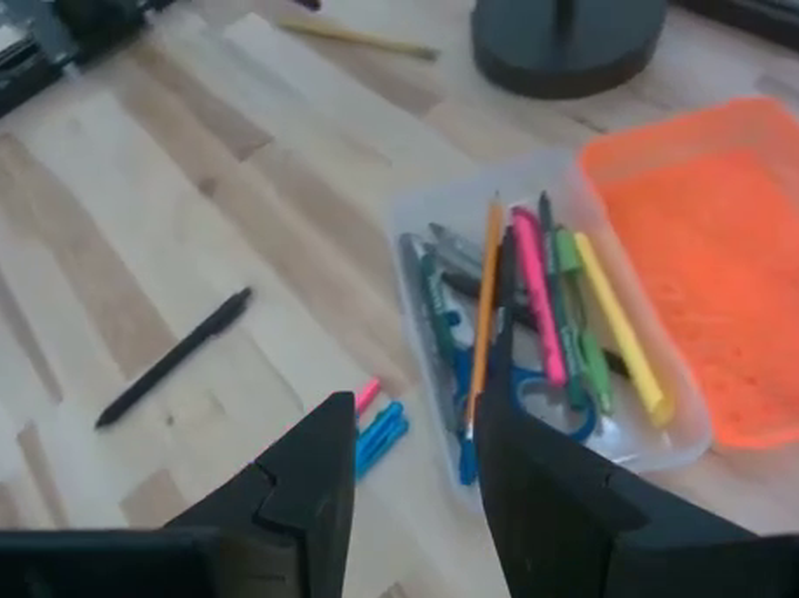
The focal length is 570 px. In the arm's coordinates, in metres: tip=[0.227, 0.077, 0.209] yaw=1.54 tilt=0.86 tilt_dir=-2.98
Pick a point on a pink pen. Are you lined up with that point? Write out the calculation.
Pink pen: pixel (527, 232)
Where the gripper would land if lowered straight down: (467, 542)
Gap right in the image ≈ 0.054 m
Gap up in the image ≈ 0.190 m
Image right, in the arm's axes = (cos(yaw), sin(yaw)) = (cos(1.54), sin(1.54)) = (0.031, 1.000)
Image up, in the arm's axes = (-sin(yaw), cos(yaw)) = (-1.000, 0.031)
Move = gap right * image right + gap up * image up = 0.054 * (0.031, 1.000) + 0.190 * (-1.000, 0.031) = (-0.188, 0.060) m
Target = tip + move = (0.227, 0.077) + (-0.188, 0.060) = (0.039, 0.137) m
Length of the move = sqrt((-0.188)^2 + 0.060^2) = 0.197 m
Lined up (within 0.02 m)? 0.197 >= 0.02, so no
